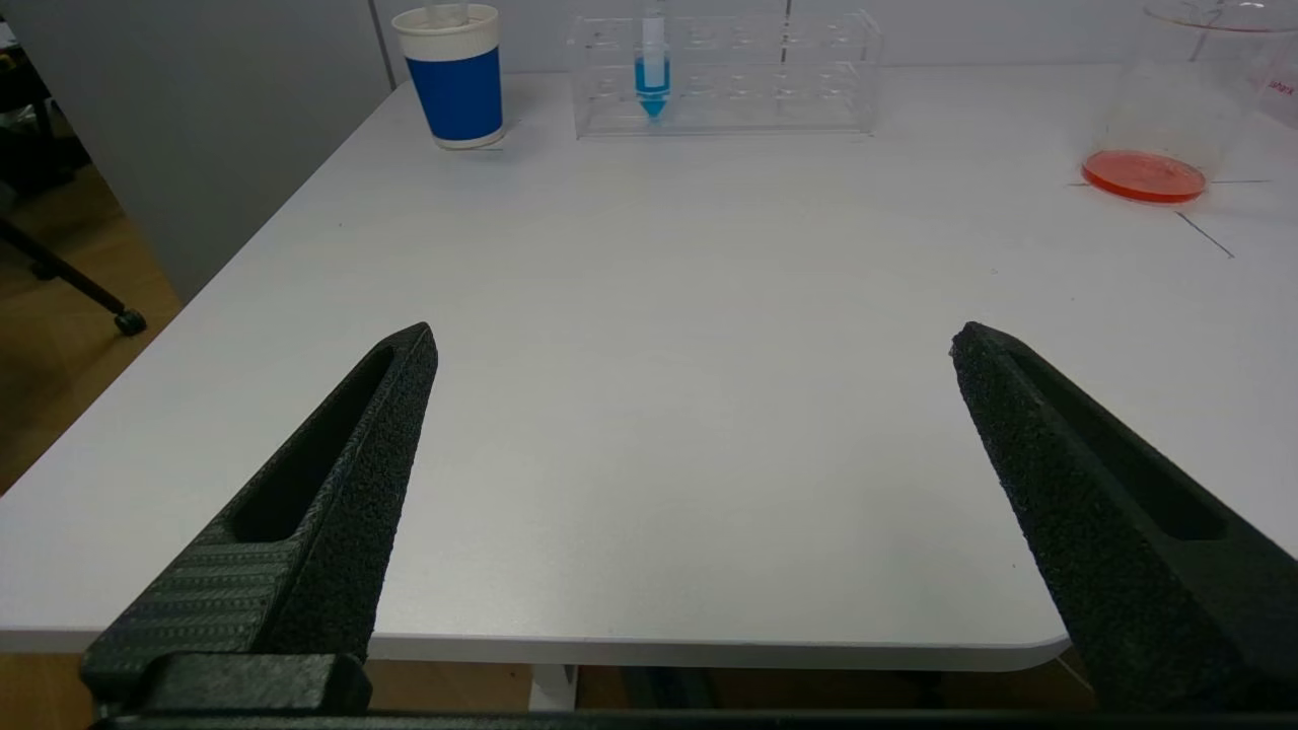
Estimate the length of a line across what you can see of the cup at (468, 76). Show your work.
Physical span: about 6.7 cm
Edge pixels: (412, 80), (500, 74)
Apparent span = sqrt((500 - 412)^2 + (80 - 74)^2) = 88 px
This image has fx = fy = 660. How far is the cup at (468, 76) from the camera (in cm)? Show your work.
Distance = focal length * physical span / apparent span = 660 * 6.7 / 88 = 50.2 cm
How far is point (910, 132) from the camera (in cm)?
53.7
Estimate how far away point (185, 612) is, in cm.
6.5
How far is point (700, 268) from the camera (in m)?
0.386
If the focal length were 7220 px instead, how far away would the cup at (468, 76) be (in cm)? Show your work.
Distance = focal length * physical span / apparent span = 7220 * 6.7 / 88 = 549.7 cm
